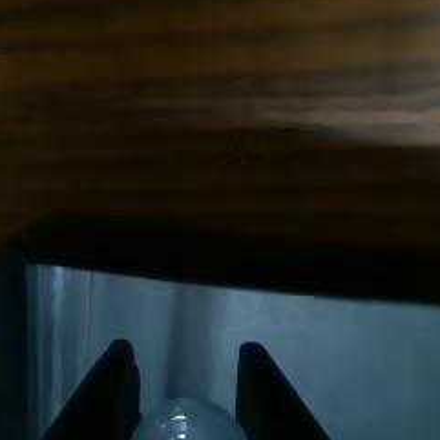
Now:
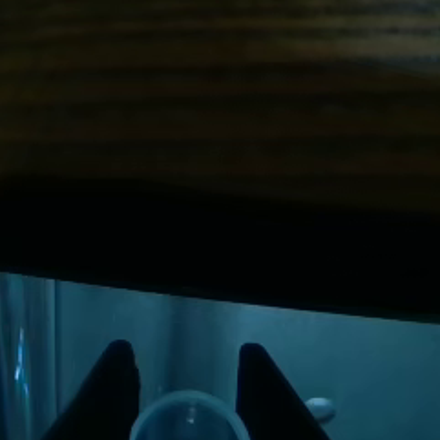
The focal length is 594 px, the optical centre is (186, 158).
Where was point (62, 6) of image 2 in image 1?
[103, 88]
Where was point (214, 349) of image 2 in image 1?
[212, 355]
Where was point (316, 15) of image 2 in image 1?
[286, 96]
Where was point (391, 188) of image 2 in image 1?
[345, 223]
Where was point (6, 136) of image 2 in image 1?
[55, 183]
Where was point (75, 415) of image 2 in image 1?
on the gripper
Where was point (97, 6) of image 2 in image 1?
[129, 88]
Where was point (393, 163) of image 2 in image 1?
[345, 203]
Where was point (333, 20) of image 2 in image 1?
[297, 100]
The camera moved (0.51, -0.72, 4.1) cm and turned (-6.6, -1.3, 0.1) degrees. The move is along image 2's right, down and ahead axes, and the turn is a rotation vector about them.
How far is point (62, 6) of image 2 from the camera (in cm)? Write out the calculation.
Same point in image 1: (103, 88)
Lens distortion: small
Corrected for the turn = (103, 88) rotated by (6.6, 1.3, -0.1) degrees = (115, 18)
Disparity in x = 115 - 62 = 53 px
Pixels from centre = 115 - 186 = -71 px
Depth = (focal length · move right - pixels from centre · move ahead) / disparity = (594 · 0.51 - (-71) · 4.1) / 53 = (302.94 - (-291.1)) / 53 = 594.04 / 53 = 11.2 cm
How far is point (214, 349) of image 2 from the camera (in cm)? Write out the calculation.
Same point in image 1: (212, 355)
Lens distortion: small
Corrected for the turn = (212, 355) rotated by (6.6, 1.3, -0.1) degrees = (225, 282)
Disparity in y = 282 - 349 = -67 px
Pixels from centre = 282 - 158 = 124 px
Depth = (focal length · move down - pixels from centre · move ahead) / disparity = (594 · (-0.72) - 124 · 4.1) / (-67) = (-427.68 - 508.4) / (-67) = -936.08 / (-67) = 14.0 cm
